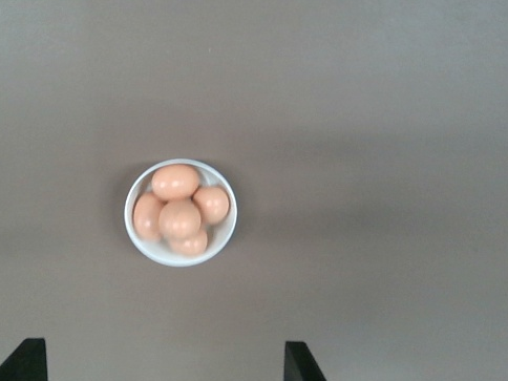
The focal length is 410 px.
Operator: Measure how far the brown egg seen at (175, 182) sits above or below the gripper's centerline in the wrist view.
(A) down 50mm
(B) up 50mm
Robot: B
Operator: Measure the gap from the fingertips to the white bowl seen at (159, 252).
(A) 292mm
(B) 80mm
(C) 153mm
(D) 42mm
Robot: A
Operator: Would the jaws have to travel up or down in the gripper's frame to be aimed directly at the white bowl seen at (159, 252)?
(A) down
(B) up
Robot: A
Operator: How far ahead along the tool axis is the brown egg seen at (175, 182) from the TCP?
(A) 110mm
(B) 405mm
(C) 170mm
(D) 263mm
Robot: D
